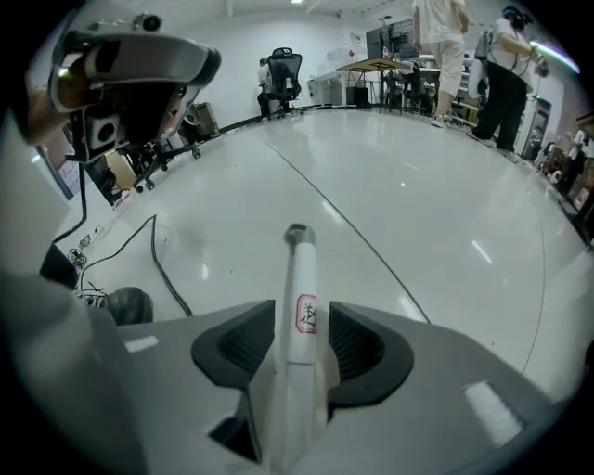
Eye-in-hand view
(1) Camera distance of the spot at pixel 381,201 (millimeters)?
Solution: 188mm
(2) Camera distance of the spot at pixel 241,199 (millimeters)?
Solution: 252mm
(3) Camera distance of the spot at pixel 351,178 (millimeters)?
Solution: 241mm
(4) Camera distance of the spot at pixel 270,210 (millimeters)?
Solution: 217mm
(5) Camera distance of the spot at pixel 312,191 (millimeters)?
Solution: 231mm
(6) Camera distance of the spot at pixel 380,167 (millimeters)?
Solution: 255mm
